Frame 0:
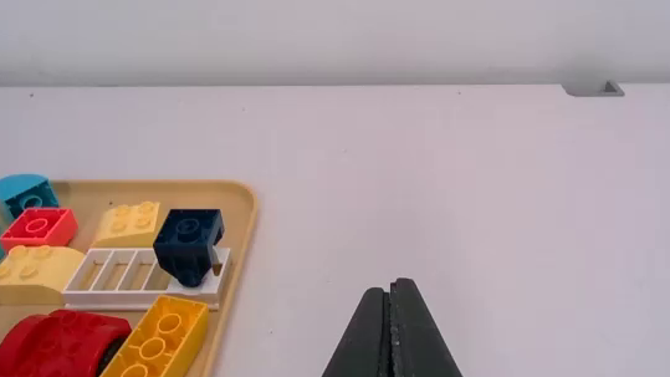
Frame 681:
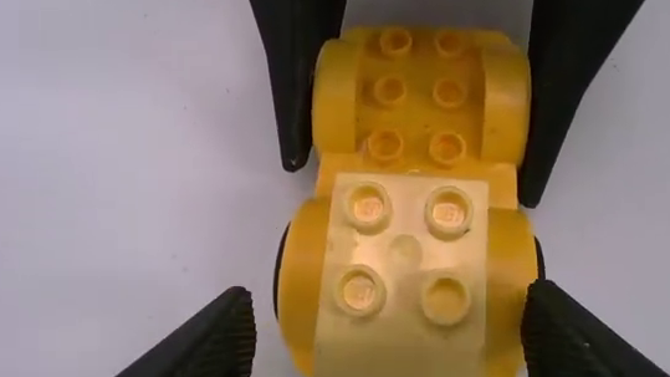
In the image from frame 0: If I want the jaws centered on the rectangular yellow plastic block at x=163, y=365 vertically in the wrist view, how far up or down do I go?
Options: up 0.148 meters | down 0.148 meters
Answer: down 0.148 meters
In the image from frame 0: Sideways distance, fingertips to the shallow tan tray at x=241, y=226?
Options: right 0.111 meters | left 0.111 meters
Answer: left 0.111 meters
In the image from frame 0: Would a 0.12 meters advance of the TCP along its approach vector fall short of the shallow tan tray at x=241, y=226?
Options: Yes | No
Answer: Yes
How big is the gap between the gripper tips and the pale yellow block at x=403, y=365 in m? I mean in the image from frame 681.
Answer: 0.010 meters
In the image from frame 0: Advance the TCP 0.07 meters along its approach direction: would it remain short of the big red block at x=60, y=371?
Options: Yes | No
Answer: Yes
